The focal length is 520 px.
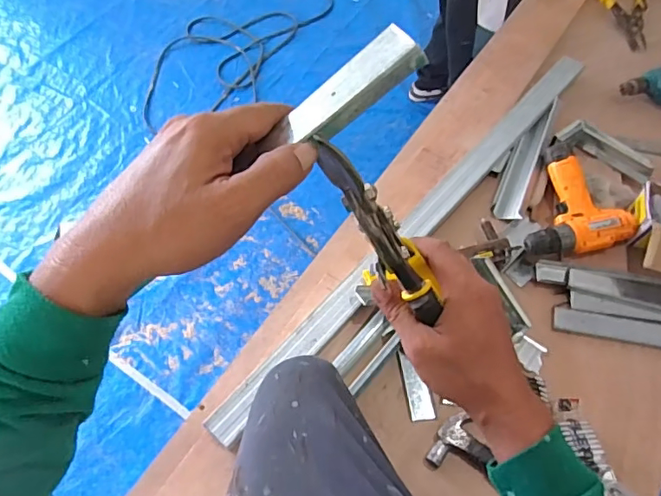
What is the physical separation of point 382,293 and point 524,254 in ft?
1.827

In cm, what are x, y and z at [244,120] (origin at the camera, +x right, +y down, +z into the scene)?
(-4.9, -7.2, 29.3)

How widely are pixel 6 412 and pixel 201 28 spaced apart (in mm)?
2318

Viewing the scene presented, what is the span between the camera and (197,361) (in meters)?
1.542

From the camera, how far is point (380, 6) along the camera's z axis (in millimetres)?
2213

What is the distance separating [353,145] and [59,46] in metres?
1.401

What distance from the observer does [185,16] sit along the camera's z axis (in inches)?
90.57

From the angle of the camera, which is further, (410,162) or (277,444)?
(410,162)

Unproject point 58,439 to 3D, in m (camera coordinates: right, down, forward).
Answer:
(-0.146, 0.102, 0.277)

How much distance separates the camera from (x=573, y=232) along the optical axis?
0.846 metres

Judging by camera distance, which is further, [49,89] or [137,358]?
[49,89]

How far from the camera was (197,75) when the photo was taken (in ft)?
7.050

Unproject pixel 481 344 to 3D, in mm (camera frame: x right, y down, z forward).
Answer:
(106, 68, 365)

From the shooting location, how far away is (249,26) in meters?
2.300

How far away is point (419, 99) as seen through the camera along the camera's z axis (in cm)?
201.9

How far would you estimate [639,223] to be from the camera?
86.0 cm

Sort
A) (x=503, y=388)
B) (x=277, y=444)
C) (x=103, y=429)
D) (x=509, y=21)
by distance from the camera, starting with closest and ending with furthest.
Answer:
(x=503, y=388)
(x=277, y=444)
(x=509, y=21)
(x=103, y=429)

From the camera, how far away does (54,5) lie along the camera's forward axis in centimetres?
234.7

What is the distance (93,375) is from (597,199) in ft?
2.987

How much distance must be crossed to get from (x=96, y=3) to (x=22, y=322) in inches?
101.01

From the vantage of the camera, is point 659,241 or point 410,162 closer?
point 659,241

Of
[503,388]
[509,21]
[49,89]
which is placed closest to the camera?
[503,388]

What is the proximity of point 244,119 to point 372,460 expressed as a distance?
0.397 meters
